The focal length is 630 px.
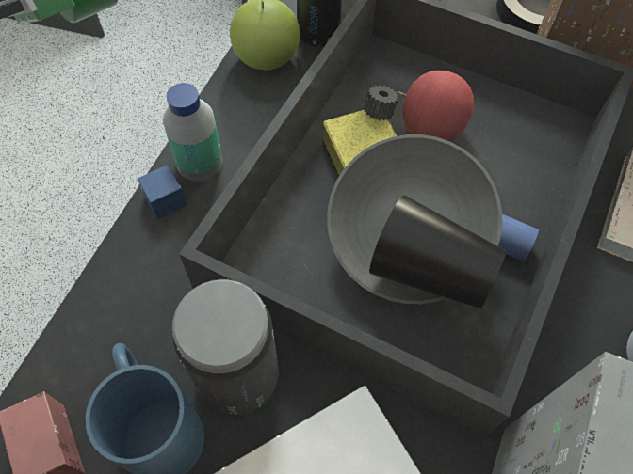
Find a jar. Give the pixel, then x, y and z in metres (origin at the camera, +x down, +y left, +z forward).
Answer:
(227,345), at (0.077, 0.063, 0.444)

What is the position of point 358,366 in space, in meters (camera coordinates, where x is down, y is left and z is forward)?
(0.115, -0.037, 0.558)

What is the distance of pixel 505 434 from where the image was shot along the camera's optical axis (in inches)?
21.20

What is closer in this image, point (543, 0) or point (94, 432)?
point (94, 432)

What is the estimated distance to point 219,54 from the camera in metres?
1.67

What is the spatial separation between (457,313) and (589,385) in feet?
0.76

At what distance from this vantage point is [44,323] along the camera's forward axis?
1.30 meters

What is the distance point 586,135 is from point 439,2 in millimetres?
221

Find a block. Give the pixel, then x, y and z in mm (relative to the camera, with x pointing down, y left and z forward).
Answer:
[162,191], at (-45, 153, 623)

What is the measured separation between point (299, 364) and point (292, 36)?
36.4 centimetres

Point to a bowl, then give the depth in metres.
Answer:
[419, 179], 0.617 metres

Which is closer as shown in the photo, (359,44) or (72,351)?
(72,351)

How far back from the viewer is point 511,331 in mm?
590

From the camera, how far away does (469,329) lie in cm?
59.0

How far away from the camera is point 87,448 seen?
1.764ft

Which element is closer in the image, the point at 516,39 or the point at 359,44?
the point at 516,39

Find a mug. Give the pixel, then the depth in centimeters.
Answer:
(143, 419), 54.6 centimeters

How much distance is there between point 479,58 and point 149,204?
40.7cm

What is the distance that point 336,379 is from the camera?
56.9 centimetres

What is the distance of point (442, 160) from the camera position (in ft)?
1.99

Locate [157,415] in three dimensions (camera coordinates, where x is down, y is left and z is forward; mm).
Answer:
(156, 139, 548)
